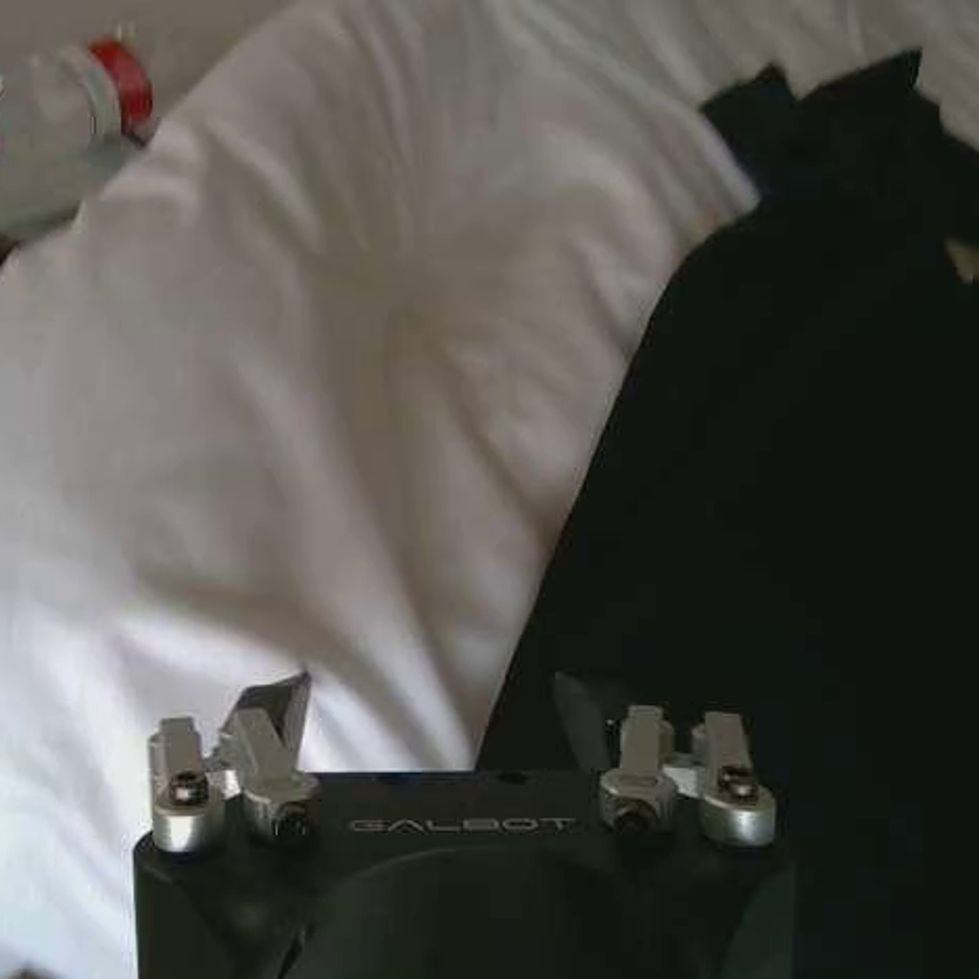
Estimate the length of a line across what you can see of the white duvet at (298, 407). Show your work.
Physical span ≈ 22.4 cm
Edges: (102, 198), (515, 638)
Apparent span = √((515 - 102)² + (638 - 198)²) = 603 px
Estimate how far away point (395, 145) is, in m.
0.41
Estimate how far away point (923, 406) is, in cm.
38.9
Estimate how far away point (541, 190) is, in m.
0.44
